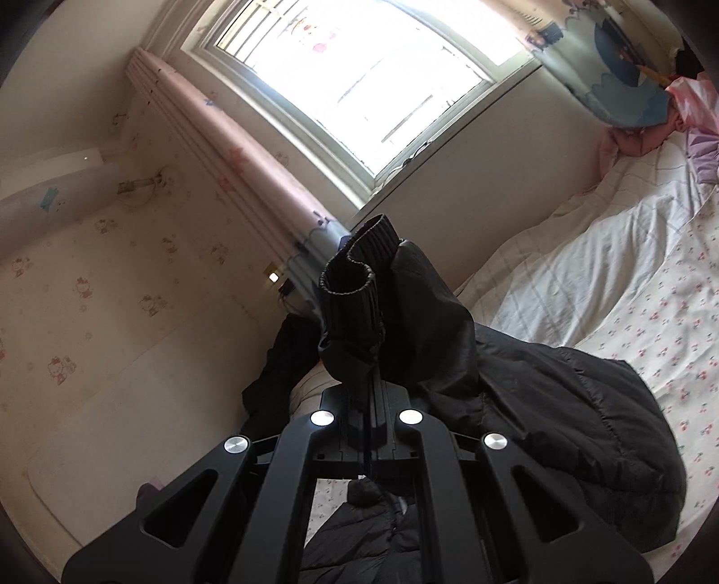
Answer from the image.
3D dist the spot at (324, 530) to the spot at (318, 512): 18.7 centimetres
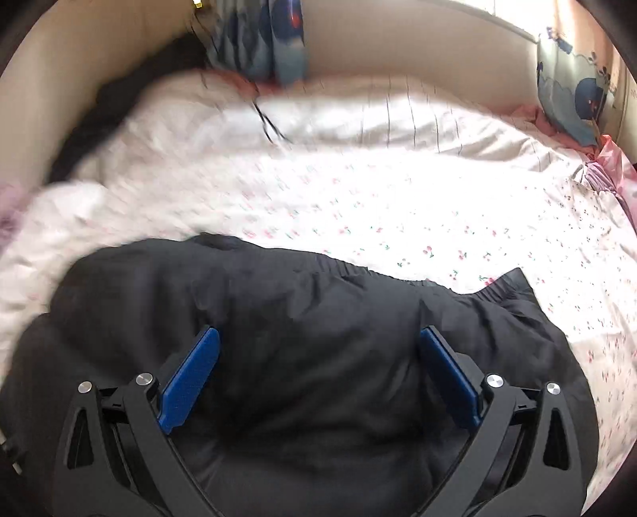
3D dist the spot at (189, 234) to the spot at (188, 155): 27.2 centimetres
